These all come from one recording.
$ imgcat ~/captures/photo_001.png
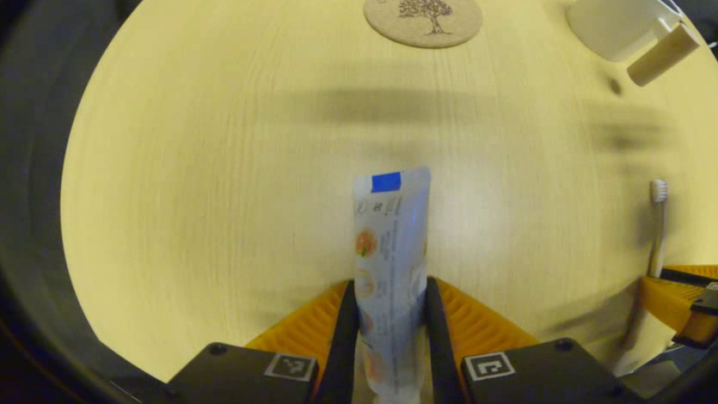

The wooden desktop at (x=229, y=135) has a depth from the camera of 17.7 cm.
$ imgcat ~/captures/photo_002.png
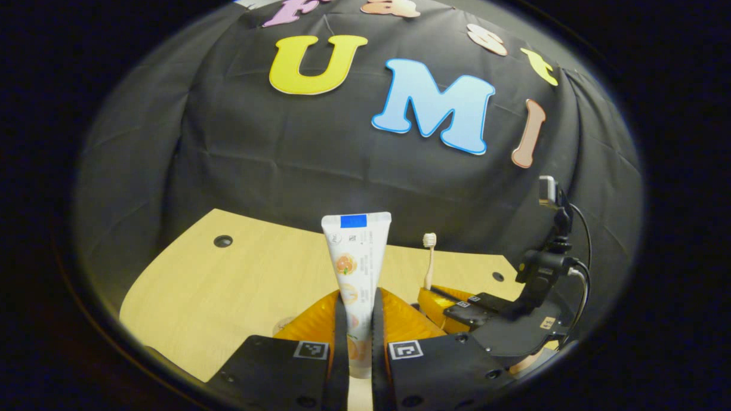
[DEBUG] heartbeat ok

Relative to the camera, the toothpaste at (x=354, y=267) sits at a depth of 9.8 cm.
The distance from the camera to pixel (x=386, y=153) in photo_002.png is 62.5 cm.
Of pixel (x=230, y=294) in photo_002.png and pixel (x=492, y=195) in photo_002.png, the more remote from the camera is pixel (x=492, y=195) in photo_002.png.
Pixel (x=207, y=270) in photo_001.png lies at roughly 17.2 cm from the camera.
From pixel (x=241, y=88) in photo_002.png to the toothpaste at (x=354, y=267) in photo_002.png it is 90.7 cm.
